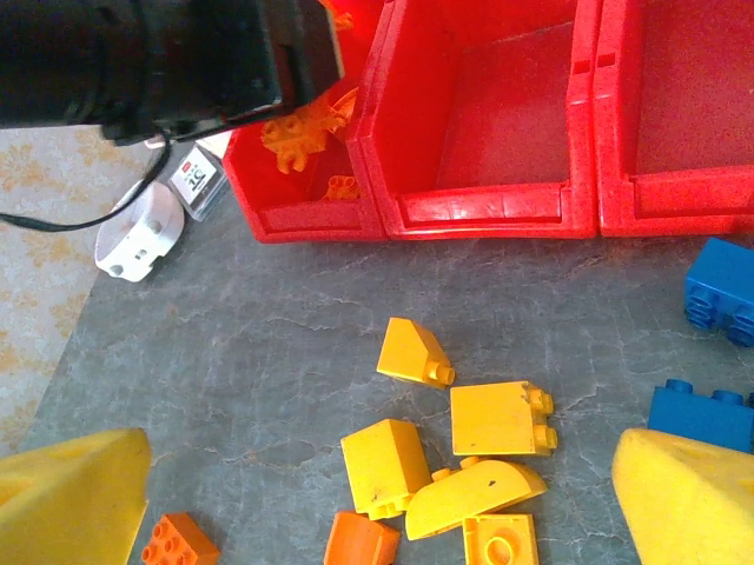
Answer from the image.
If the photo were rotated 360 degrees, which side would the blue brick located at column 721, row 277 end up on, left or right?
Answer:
Right.
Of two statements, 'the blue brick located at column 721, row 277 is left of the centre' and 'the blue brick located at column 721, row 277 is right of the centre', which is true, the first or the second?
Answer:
The second.
